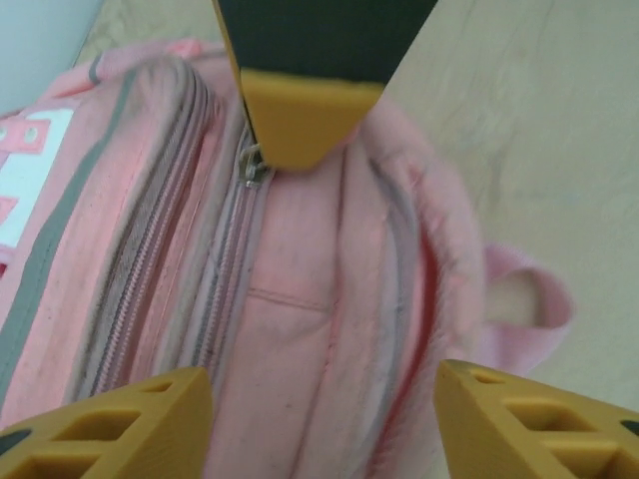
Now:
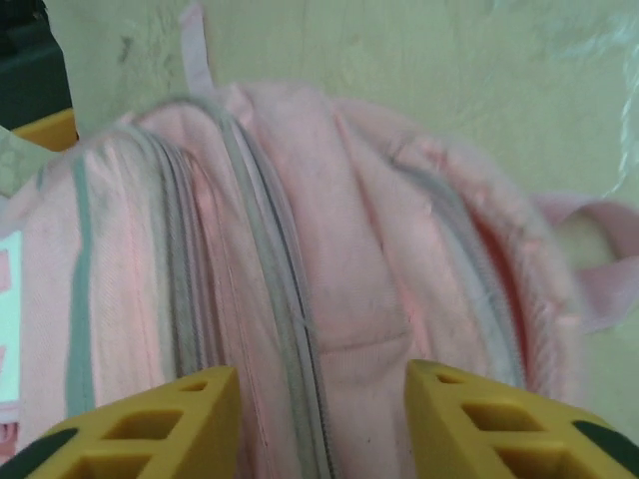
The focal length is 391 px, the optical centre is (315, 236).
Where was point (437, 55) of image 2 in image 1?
[613, 107]
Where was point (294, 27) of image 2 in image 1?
[452, 19]
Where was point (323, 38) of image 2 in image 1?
[483, 43]
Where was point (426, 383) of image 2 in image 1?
on the gripper
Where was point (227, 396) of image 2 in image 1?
on the gripper
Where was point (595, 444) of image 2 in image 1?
on the gripper
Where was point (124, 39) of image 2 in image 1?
out of view
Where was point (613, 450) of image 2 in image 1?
on the gripper
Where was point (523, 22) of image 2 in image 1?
out of view
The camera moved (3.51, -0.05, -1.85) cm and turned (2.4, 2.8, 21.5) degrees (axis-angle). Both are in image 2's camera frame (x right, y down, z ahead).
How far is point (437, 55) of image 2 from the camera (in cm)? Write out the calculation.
In image 1: (613, 107)
Lens distortion: small
Without the rotation = (613, 107) rotated by (-2.4, -2.8, -21.5) degrees = (519, 37)
Parallax in x = 519 - 437 = 82 px
Pixels from centre = 519 - 315 = 204 px
Depth = (focal length * move right - pixels from centre * move ahead) / parallax = (391 * 3.51 - 204 * (-1.85)) / 82 = (1372.41 - (-377.4)) / 82 = 1749.81 / 82 = 21.3 cm
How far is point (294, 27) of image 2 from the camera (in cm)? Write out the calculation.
In image 1: (452, 19)
Lens distortion: small
Without the rotation = (452, 19) rotated by (-2.4, -2.8, -21.5) degrees = (346, 12)
Parallax in x = 346 - 294 = 52 px
Pixels from centre = 346 - 315 = 31 px
Depth = (focal length * move right - pixels from centre * move ahead) / parallax = (391 * 3.51 - 31 * (-1.85)) / 52 = (1372.41 - (-57.35)) / 52 = 1429.76 / 52 = 27.5 cm
